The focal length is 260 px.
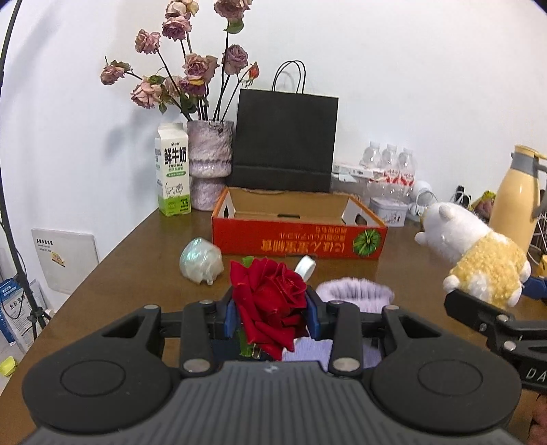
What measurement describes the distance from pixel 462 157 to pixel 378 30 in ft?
1.78

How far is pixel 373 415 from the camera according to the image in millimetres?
40

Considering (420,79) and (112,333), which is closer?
(112,333)

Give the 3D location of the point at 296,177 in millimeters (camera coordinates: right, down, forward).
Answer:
(64, -131, 644)

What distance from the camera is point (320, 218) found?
0.68m

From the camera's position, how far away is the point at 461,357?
5.1cm

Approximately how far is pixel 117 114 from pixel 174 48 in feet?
0.92

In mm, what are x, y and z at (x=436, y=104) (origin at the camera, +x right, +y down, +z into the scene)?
(562, -424, 665)

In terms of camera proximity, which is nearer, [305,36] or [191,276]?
[191,276]

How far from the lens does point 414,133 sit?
70.8 cm

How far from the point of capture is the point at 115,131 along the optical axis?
0.68 metres

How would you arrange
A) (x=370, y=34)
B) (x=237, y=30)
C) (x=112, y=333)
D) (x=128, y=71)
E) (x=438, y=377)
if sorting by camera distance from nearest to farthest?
(x=438, y=377)
(x=112, y=333)
(x=237, y=30)
(x=128, y=71)
(x=370, y=34)

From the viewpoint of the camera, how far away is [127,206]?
0.78 m

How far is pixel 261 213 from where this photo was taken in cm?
66.5

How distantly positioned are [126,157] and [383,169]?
2.696 feet

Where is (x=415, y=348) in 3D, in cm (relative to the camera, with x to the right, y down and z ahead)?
(4.2, 3.5, 6.1)

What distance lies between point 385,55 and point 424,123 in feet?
0.86

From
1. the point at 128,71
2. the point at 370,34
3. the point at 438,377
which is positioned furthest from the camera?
the point at 370,34

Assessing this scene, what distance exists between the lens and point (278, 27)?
58.4cm

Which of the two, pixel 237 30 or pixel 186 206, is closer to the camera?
pixel 237 30

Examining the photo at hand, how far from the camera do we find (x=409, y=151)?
700 mm

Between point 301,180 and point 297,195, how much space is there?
0.04m

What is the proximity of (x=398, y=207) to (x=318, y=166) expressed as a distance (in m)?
0.26
